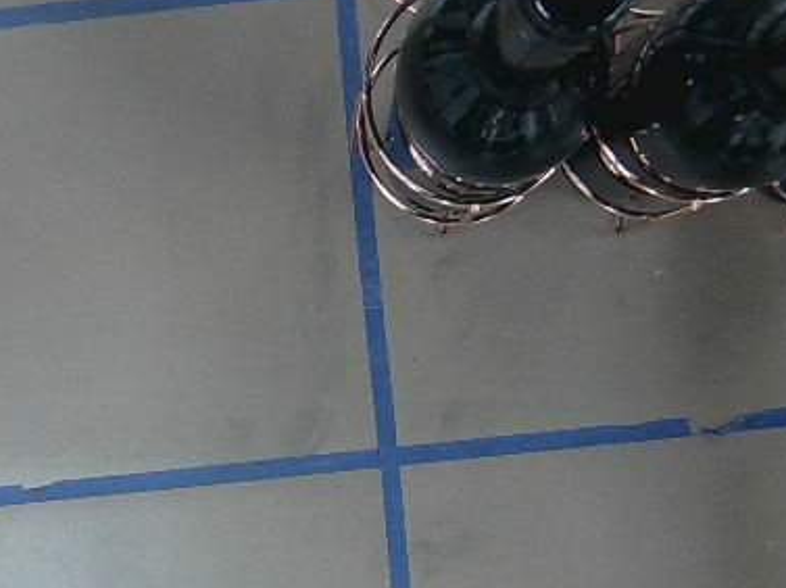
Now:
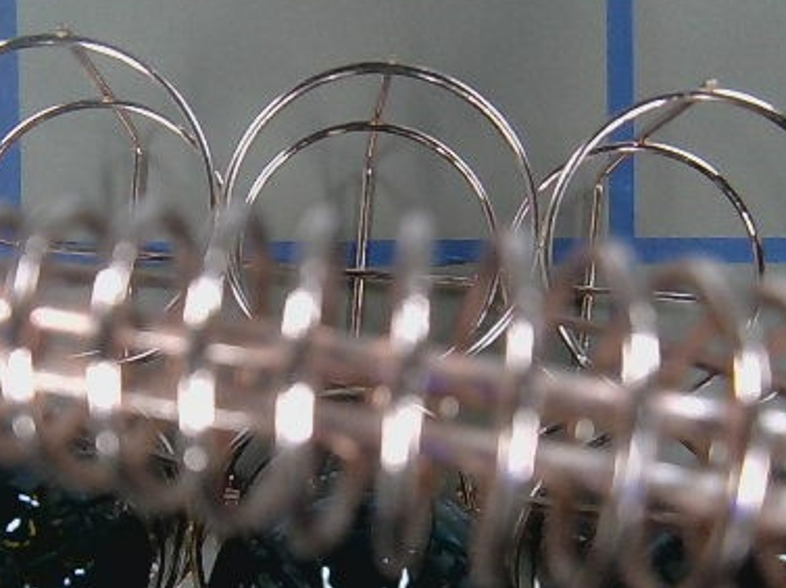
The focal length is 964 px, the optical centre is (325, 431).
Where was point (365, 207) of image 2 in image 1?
out of view
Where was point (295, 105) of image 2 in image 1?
out of view
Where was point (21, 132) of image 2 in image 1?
out of view
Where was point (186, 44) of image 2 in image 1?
out of view
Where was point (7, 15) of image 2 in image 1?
out of view
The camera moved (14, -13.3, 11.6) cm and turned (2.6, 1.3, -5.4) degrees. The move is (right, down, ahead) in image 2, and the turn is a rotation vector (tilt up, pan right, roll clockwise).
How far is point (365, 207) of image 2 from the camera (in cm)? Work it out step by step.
In image 1: out of view, so can't triangulate
Depth ≈ 36.7 cm
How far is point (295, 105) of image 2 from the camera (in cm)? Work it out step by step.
In image 1: out of view, so can't triangulate
Depth ≈ 36.7 cm
